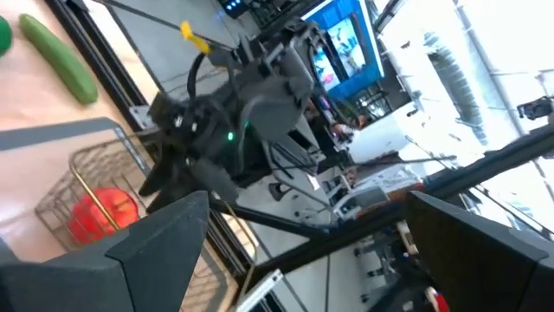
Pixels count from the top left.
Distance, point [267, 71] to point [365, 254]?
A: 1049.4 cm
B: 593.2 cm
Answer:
B
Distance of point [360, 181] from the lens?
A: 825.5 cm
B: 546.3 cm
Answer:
B
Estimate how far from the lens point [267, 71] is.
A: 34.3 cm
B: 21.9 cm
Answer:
A
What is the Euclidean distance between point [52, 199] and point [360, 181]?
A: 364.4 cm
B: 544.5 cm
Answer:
B
